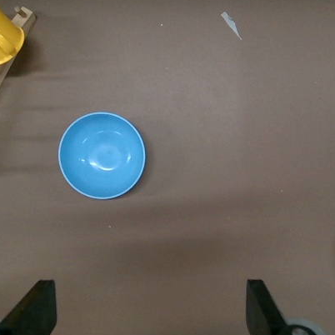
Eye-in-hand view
- is the blue bowl at (x=103, y=154) thinner than 20 centimetres across
- Yes
